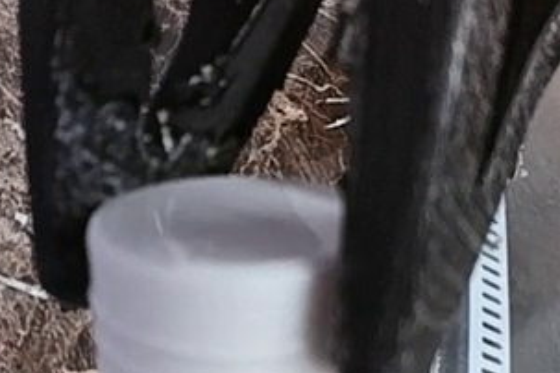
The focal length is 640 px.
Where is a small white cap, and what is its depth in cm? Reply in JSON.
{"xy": [211, 268], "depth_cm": 4.1}
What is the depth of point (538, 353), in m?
0.392
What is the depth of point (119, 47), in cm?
5.2
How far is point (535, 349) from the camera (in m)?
0.391
